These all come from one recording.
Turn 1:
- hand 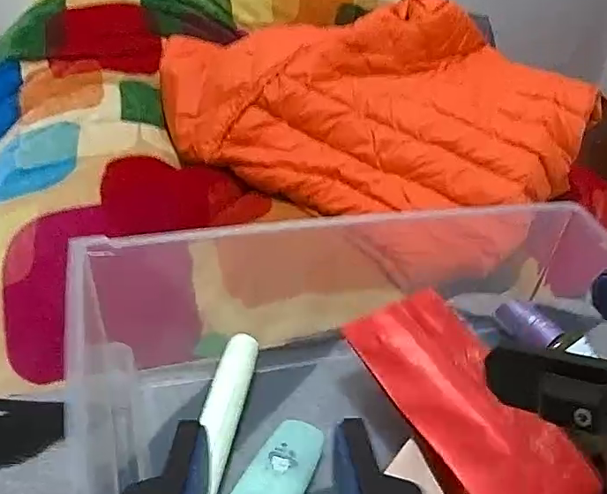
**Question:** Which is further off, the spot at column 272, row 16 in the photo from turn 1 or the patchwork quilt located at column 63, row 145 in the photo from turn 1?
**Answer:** The spot at column 272, row 16 in the photo from turn 1.

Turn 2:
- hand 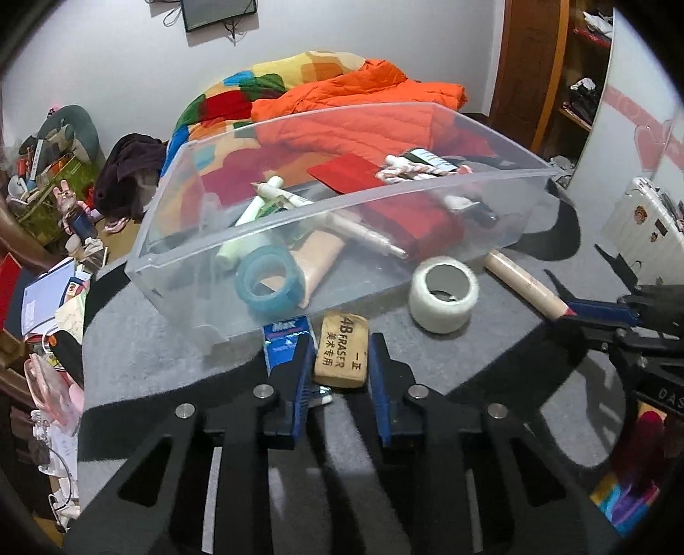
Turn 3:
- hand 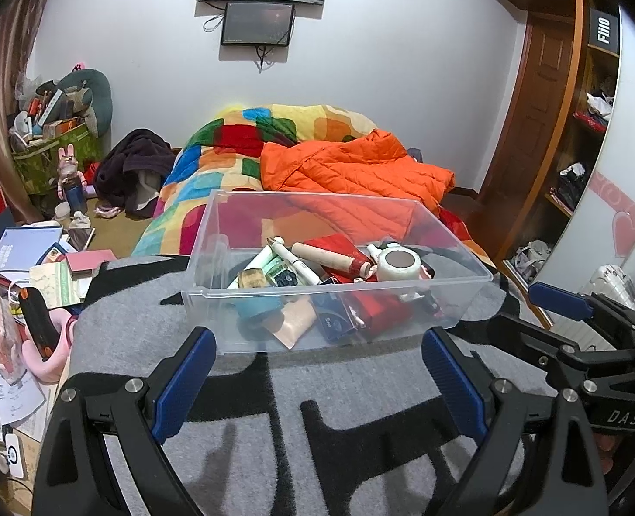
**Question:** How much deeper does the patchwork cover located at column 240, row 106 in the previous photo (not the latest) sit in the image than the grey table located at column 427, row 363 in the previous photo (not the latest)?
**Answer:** 45.7cm.

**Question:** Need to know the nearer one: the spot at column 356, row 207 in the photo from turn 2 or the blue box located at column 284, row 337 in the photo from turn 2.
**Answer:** The spot at column 356, row 207 in the photo from turn 2.

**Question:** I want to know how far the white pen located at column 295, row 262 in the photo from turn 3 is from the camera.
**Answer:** 26.6cm.

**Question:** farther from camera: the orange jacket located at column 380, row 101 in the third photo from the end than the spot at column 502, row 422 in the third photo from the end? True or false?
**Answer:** True.

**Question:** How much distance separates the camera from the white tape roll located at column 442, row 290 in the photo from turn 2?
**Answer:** 14.8cm.

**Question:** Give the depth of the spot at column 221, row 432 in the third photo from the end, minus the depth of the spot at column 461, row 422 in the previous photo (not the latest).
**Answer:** 14.1cm.

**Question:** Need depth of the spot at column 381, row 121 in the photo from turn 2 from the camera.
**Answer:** 22.6cm.

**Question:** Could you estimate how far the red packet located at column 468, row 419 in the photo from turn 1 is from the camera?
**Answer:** 20.6cm.

